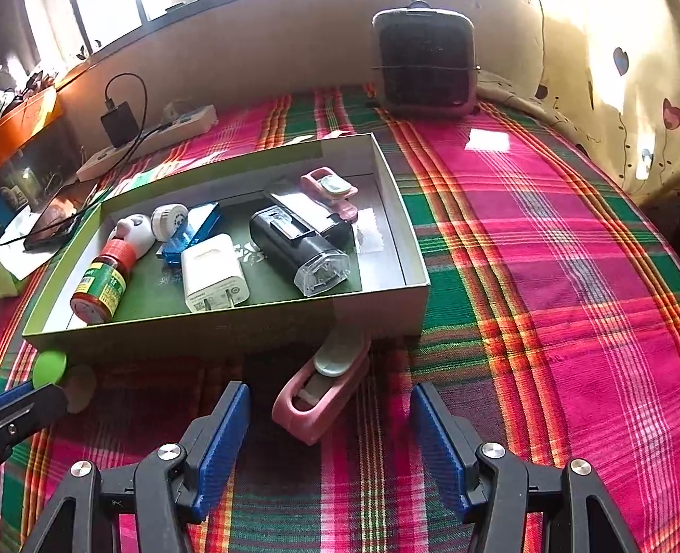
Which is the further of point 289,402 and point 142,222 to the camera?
point 142,222

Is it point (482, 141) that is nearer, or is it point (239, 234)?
point (239, 234)

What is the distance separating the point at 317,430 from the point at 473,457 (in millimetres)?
59

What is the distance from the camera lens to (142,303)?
0.177m

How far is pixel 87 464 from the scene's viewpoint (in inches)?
2.12

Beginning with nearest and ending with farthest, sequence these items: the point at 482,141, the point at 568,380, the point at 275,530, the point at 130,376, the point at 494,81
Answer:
the point at 275,530 → the point at 568,380 → the point at 130,376 → the point at 482,141 → the point at 494,81

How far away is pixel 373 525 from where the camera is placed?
0.295 ft

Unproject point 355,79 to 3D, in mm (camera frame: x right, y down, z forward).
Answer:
(29, -328, 460)

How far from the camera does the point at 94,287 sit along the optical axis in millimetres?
152

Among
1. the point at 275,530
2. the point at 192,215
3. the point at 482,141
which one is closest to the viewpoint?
the point at 275,530

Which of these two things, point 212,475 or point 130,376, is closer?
point 212,475

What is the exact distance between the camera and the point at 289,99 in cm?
44.4

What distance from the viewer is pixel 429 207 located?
0.209m

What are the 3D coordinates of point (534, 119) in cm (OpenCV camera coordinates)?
(26.3, -21.9, 33.7)

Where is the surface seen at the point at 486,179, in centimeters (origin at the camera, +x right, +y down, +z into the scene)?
(11.7, -8.0, 22.9)

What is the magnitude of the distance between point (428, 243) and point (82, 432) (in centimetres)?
23.2

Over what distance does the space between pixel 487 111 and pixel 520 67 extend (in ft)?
0.586

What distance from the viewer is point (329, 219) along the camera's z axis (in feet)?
0.617

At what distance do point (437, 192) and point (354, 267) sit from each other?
96 millimetres

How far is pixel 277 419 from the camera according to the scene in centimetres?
10.7

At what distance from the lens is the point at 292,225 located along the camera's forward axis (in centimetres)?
17.5

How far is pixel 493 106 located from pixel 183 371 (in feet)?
1.536

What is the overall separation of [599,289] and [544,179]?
0.405ft
